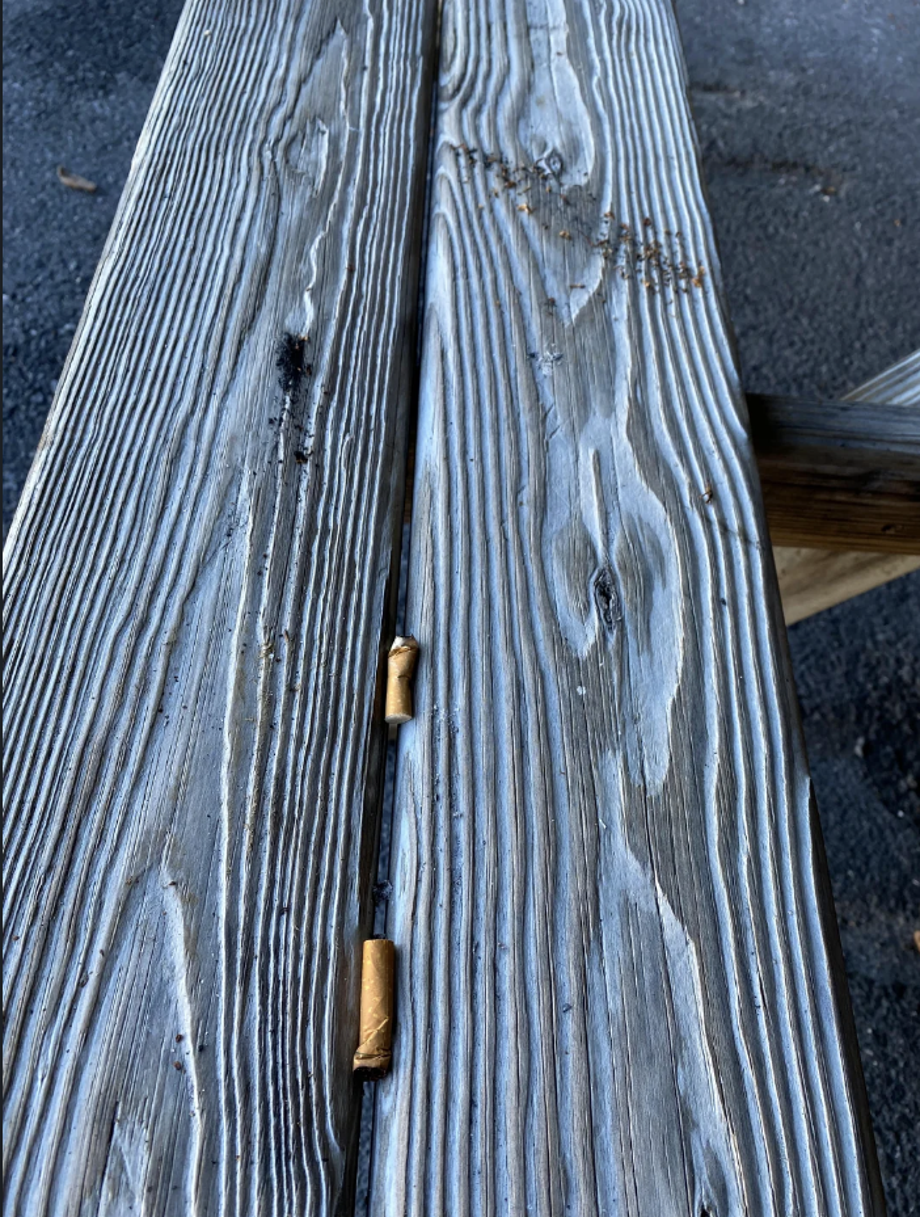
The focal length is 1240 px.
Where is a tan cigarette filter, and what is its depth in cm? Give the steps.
Pixel: (376, 1009)
Opposite edges: (372, 1078), (379, 938)
Size in pixels = √((379 − 372)² + (1078 − 938)²) = 140 px
Physical size ≈ 2.4 cm
Distance from the camera = focal length × physical size ÷ size in pixels = 1240 × 2.4 ÷ 140 = 21.3 cm
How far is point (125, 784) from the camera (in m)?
0.229
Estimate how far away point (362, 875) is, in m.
0.229
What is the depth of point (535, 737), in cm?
24.1
